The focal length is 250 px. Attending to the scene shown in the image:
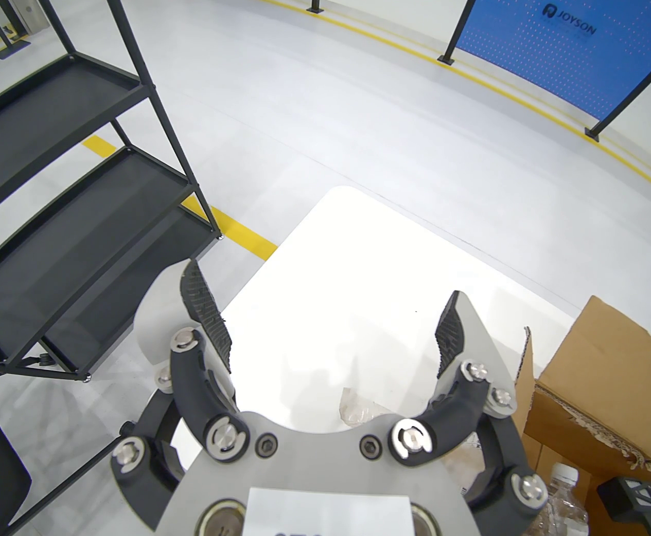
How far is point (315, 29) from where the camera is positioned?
2110 mm

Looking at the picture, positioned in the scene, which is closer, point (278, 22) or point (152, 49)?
point (152, 49)

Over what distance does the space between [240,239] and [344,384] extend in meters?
0.932

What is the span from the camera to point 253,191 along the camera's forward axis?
4.212 feet

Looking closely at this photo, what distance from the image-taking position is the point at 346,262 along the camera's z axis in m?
0.490

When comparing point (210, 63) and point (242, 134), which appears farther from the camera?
point (210, 63)

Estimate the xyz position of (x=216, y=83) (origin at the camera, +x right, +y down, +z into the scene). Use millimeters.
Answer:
(-754, -1282, 1641)

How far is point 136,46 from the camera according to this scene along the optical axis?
0.472 metres

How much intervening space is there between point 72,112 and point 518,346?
1076 millimetres

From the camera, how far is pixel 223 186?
1274 mm

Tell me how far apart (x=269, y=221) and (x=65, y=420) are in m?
1.131

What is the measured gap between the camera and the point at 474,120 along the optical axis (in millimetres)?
1804

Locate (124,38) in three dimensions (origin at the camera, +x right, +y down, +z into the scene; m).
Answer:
(-0.416, -0.479, 0.451)

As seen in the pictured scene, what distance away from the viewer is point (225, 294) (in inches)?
40.63

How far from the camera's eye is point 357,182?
1.399 meters

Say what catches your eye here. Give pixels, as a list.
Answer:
- box (603, 357)

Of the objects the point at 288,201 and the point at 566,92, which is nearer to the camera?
the point at 288,201

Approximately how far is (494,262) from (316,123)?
4.363ft
